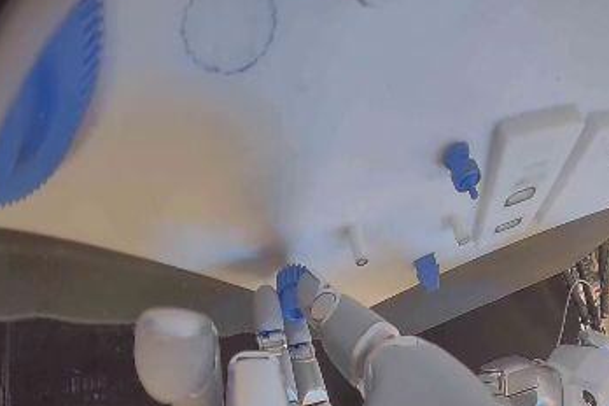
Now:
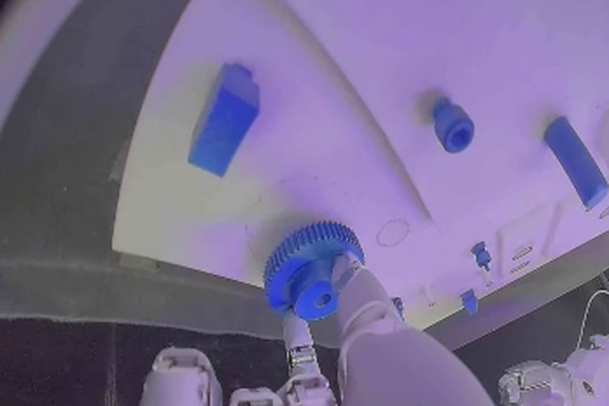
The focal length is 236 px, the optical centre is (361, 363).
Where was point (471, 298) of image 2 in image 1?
[431, 267]
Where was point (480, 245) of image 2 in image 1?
[465, 148]
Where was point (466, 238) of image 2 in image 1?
[440, 117]
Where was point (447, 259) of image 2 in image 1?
[398, 165]
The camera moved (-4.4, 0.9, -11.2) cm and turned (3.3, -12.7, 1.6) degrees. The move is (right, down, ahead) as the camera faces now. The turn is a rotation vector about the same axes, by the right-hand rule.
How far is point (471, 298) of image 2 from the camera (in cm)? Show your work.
Match in image 1: (431, 267)
Lens distortion: too large to triangulate
Depth ≈ 29.0 cm
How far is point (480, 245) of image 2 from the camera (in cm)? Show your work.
Match in image 1: (465, 148)
Lens distortion: too large to triangulate
Depth ≈ 19.0 cm
